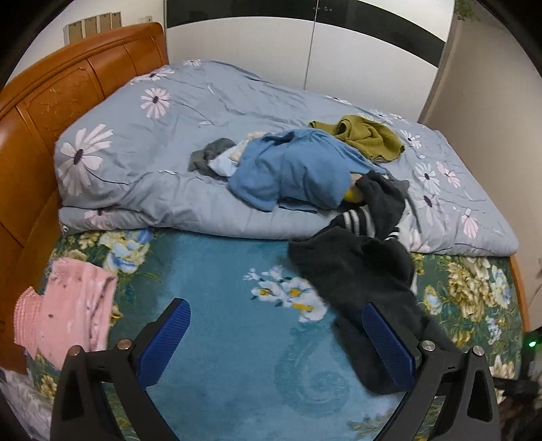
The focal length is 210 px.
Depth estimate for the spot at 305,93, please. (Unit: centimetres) The spot at 305,93 has a depth from the camera of 104.8 centimetres.
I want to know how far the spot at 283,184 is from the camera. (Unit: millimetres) The camera sees the spot at 283,184 at a depth of 476 millimetres.
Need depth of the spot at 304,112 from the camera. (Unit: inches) Measured from the camera, the spot at 304,112 is 35.0 inches away.
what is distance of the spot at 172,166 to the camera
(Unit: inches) The spot at 172,166 is at a depth of 22.7 inches.
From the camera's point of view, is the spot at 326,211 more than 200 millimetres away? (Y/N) Y
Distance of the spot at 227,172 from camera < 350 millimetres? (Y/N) N
